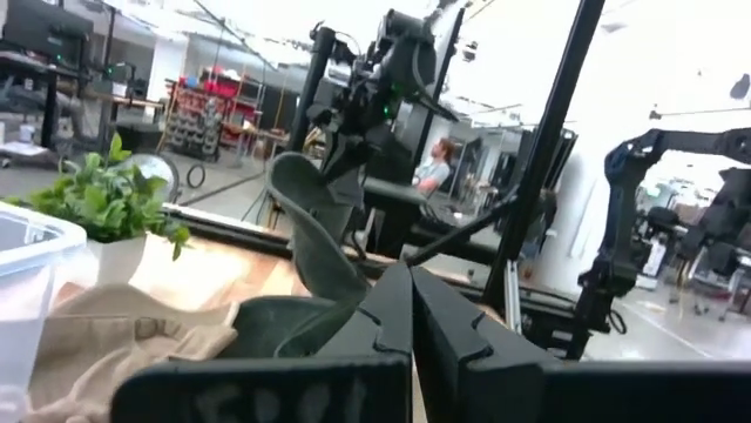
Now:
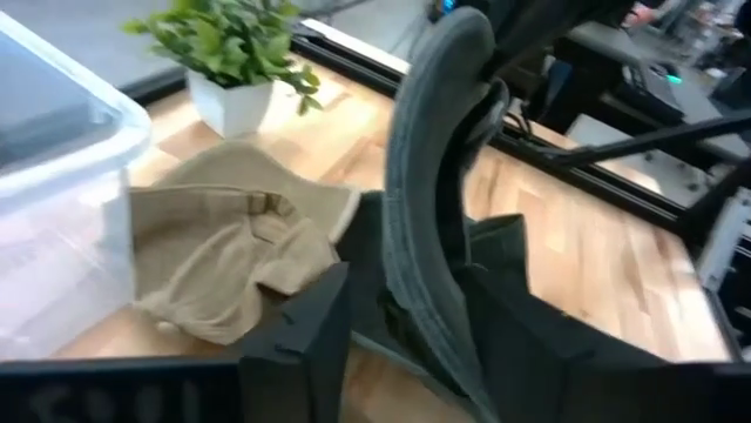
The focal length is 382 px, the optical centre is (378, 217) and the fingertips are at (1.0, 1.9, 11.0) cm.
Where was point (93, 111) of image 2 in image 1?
[27, 235]
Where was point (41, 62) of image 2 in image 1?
out of view
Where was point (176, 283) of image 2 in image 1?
[78, 389]
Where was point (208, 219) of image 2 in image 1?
[97, 344]
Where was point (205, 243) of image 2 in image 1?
[98, 363]
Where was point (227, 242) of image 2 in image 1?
[118, 361]
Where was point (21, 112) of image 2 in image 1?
out of view
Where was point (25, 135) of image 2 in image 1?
out of view
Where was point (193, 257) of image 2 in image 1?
[88, 373]
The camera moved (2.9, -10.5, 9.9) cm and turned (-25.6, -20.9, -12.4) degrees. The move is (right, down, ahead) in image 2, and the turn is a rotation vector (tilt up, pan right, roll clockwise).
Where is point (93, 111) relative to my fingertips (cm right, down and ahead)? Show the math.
Match in image 1: (27, 235)
Lens distortion: small
With the camera's turn undone = (27, 235) rotated by (25.6, 20.9, 12.4) degrees = (224, 15)
Parallax in x = 224 − 93 = 131 px
Pixels from centre = 224 − 378 = -154 px
Depth = (focal length × move right − pixels from centre × move ahead) / parallax = (382 × 2.9 − (-154) × 9.9) / 131 = (1107.8 − (-1524.6)) / 131 = 2632.4 / 131 = 20.1 cm
Right of the camera ≈ -15.2 cm
Down from the camera ≈ -5.7 cm
From the fingertips = (right, down, depth) − fingertips = (-15.2, -5.7, 20.1) − (1.0, 1.9, 11.0) = (-16.2, -7.6, 9.1) cm
Is that point where the fingertips would close? no
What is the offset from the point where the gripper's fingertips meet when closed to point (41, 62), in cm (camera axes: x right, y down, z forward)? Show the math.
Match in image 1: out of view, so can't triangulate
Estimated depth ≈ 20.0 cm
Right of the camera ≈ -17.9 cm
Down from the camera ≈ -8.2 cm
From the fingertips = (right, down, depth) − fingertips = (-17.9, -8.2, 20.0) − (1.0, 1.9, 11.0) = (-18.9, -10.1, 9.0) cm
Is that point where the fingertips would close? no
